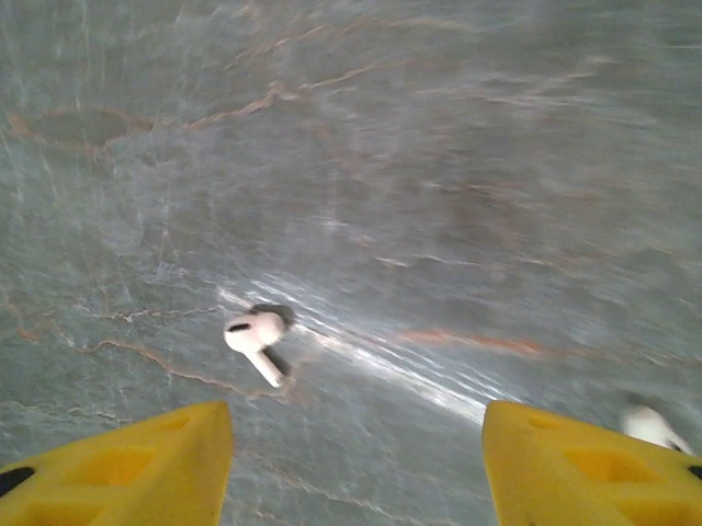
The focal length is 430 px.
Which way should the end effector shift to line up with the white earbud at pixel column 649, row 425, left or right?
right

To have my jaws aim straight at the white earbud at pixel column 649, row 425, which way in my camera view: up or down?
down

